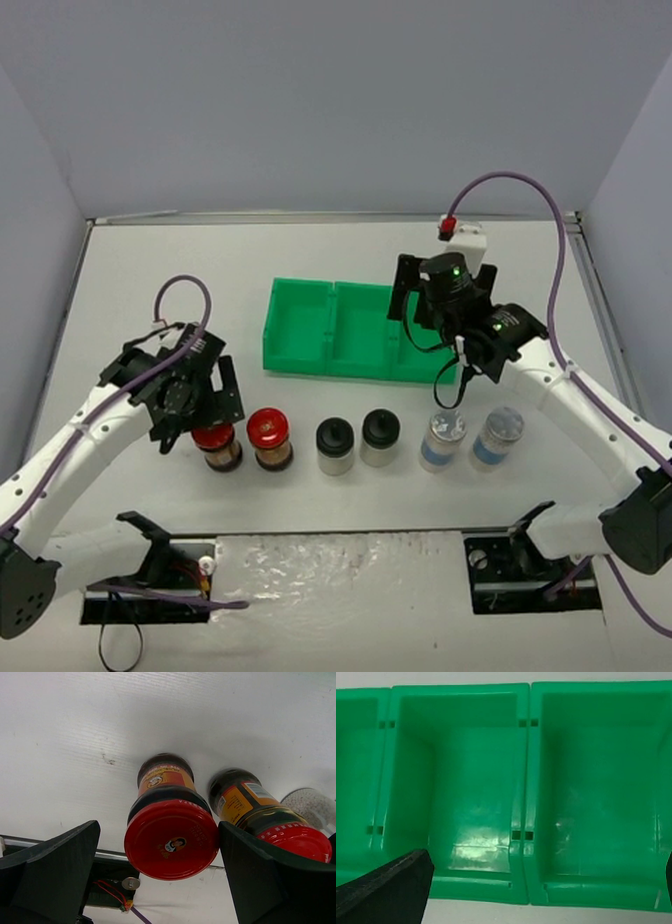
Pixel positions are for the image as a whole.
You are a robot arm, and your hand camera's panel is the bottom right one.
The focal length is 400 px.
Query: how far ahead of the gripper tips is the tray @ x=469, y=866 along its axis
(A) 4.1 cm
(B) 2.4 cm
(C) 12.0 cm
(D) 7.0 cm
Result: C
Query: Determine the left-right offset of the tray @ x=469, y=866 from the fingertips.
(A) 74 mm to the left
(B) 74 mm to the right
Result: A
